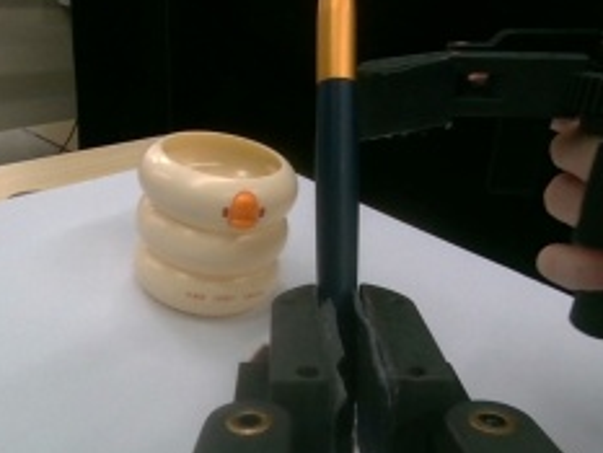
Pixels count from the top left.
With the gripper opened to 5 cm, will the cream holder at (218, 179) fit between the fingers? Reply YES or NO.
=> NO
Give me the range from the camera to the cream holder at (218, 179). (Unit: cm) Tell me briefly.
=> The distance from the camera to the cream holder at (218, 179) is 32.5 cm.
